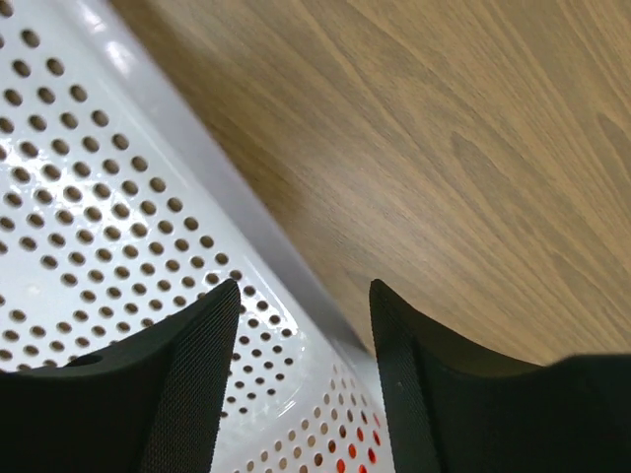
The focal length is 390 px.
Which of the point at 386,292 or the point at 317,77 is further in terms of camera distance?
the point at 317,77

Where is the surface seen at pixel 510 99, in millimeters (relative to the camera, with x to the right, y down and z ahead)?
(103, -77, 206)

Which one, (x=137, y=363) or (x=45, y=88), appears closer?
(x=137, y=363)

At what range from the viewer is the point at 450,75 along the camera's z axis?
0.194m

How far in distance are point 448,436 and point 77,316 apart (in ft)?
0.670

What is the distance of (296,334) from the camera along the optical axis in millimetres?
232

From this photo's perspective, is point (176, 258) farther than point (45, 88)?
Yes

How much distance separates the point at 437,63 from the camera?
19.1cm

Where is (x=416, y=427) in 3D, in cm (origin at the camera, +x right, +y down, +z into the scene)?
(2.1, 3.9, 8.0)

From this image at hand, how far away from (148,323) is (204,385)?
12.0 centimetres

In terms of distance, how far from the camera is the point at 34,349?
0.203m

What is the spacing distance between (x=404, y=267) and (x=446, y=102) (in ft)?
0.310

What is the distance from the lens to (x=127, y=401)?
0.066 metres

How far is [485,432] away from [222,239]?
0.168 m

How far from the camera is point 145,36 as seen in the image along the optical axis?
162 mm

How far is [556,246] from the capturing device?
250 millimetres

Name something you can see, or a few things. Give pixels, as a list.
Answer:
- mesh [118, 197]

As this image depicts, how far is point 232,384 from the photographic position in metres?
0.236
